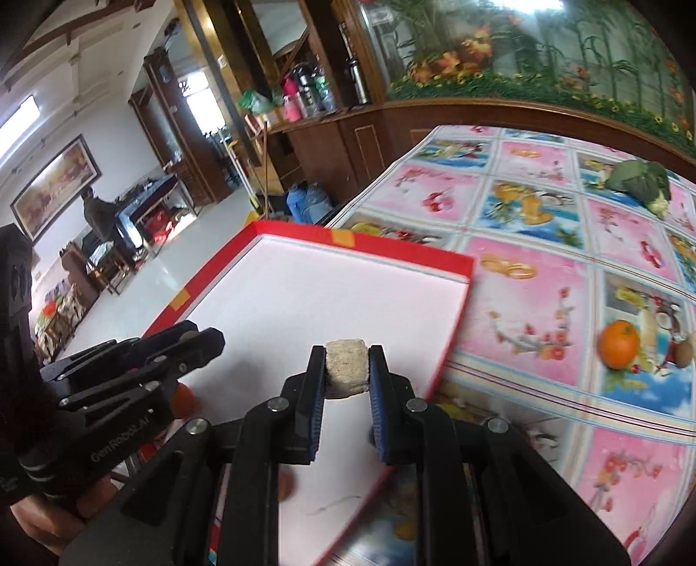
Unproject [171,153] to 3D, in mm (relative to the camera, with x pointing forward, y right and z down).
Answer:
(3284, -2814, -2175)

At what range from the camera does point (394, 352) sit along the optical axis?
0.594 ft

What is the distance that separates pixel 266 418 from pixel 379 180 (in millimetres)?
367

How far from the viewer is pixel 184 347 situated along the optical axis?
12.7 cm

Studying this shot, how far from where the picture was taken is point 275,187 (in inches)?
79.95

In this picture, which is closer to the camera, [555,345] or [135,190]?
[555,345]

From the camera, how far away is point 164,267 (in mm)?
2467

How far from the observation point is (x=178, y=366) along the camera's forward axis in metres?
0.11

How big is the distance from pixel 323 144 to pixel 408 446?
5.174 ft

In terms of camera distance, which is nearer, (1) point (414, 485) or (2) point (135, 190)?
(1) point (414, 485)

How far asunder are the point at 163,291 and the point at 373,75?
2.37 m

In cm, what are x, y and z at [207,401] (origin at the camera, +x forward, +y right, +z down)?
(18.5, -11.3, 9.3)

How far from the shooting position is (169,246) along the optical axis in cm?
286.9

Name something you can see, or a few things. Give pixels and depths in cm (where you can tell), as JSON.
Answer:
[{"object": "small brown fruit", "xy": [684, 352]}, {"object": "tablecloth", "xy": [543, 283], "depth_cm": 18.3}]

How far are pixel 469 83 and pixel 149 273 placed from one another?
3405mm

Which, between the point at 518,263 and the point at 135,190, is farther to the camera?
the point at 135,190

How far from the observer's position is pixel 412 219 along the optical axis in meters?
0.30

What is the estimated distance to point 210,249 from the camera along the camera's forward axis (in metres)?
2.29
